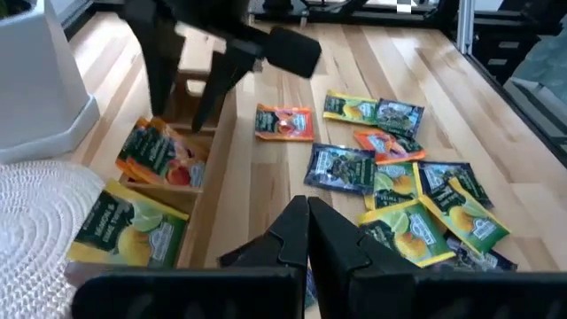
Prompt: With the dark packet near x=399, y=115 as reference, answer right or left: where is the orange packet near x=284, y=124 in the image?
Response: left

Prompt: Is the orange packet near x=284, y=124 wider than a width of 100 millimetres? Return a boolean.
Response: false

